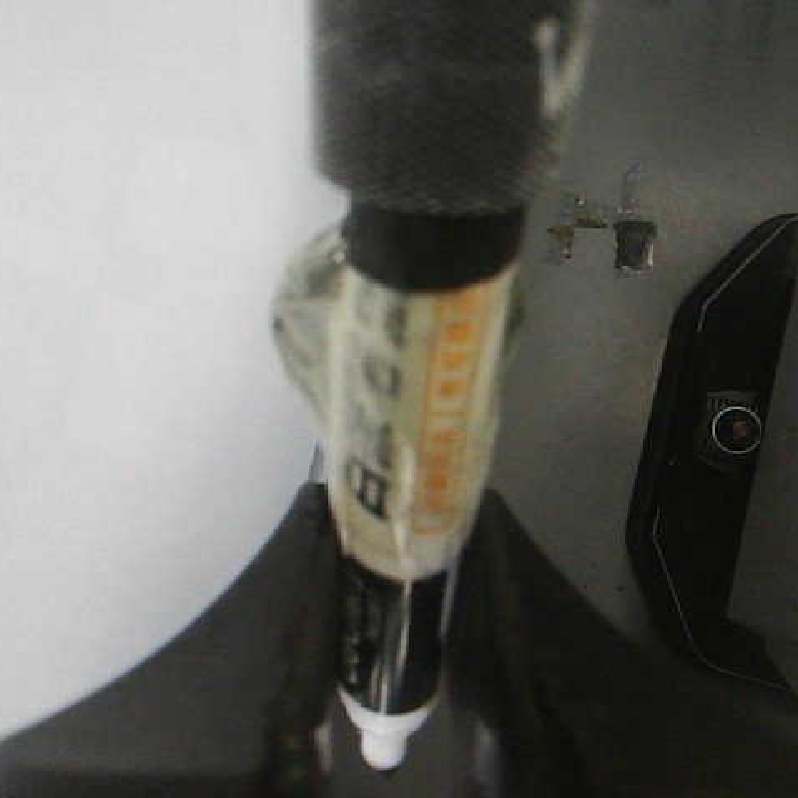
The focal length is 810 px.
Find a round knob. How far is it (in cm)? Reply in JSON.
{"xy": [735, 431], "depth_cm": 84.2}
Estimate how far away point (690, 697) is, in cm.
7.2
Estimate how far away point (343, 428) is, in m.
0.10
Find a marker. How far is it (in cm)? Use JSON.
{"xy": [409, 482], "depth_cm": 9.5}
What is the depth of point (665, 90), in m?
1.04
